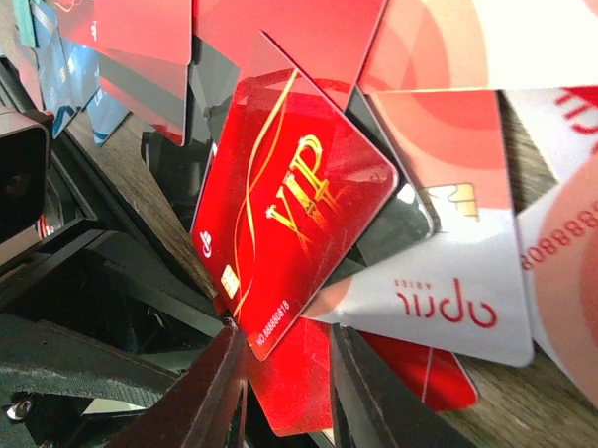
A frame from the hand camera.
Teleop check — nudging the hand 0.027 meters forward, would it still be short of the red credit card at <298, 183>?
No.
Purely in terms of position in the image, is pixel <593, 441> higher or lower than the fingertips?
Lower.
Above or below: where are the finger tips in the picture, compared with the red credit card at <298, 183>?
Below.
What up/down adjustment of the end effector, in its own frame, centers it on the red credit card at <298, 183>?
0.038 meters up.
